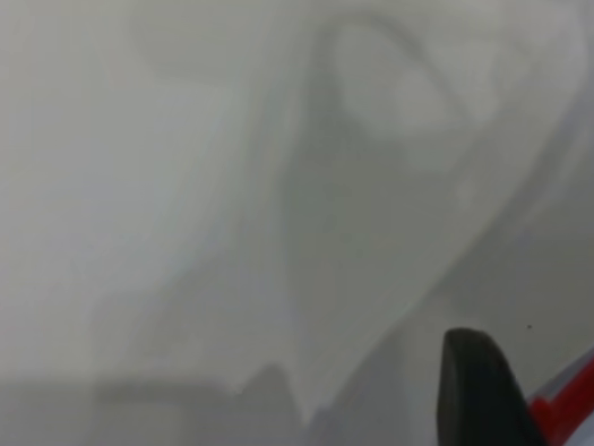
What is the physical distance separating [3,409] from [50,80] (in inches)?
3.29

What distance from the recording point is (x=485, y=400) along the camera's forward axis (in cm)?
9.9

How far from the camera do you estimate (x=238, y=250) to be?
0.189m

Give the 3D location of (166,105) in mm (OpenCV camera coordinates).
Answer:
(-36, -33, 194)

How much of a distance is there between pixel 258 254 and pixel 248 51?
0.204ft

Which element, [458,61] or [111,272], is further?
[458,61]

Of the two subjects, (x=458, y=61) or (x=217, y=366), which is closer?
(x=217, y=366)

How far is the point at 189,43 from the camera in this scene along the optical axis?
202 mm

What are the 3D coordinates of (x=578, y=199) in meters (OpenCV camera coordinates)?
(0.095, -0.008, 0.235)

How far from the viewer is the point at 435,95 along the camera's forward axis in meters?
0.227

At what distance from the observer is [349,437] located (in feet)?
0.614

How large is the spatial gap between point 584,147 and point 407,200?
75mm

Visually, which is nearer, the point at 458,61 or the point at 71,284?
the point at 71,284

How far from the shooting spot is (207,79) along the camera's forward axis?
7.90 inches

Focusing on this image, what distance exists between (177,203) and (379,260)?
2.40 inches

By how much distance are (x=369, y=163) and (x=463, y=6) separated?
75 millimetres

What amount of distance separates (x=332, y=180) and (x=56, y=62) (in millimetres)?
82

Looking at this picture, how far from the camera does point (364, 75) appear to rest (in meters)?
0.220

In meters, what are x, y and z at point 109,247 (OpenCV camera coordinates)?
(-0.048, 0.006, 0.178)

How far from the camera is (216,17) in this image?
0.207 m

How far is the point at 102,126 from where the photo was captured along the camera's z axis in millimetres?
186
